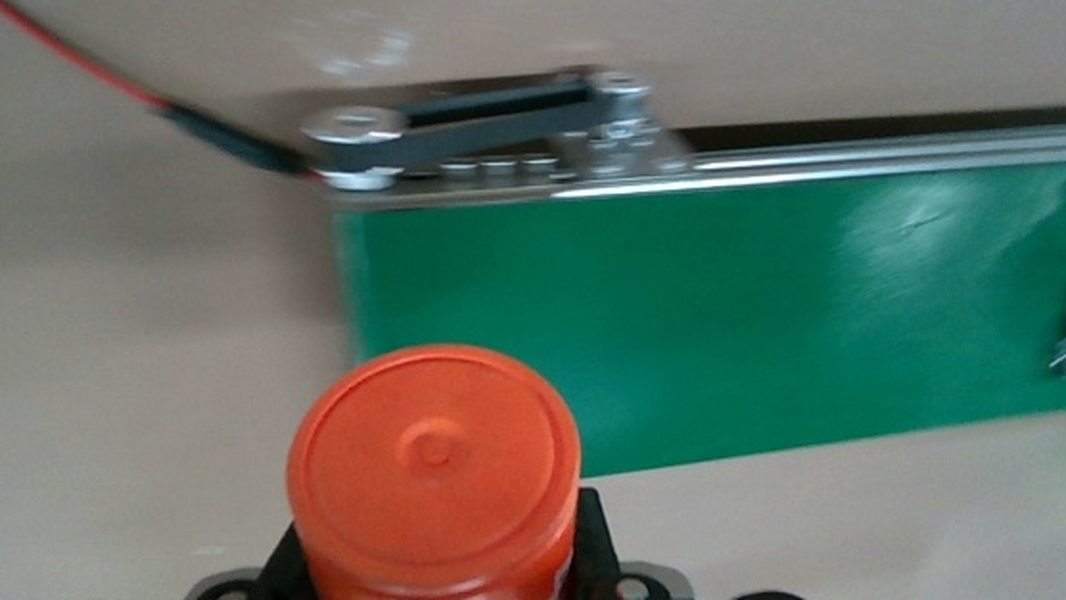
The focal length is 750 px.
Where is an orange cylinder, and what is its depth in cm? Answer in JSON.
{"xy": [432, 470], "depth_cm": 11.5}
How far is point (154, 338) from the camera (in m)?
0.343
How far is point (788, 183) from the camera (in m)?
0.275
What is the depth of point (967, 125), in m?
0.361
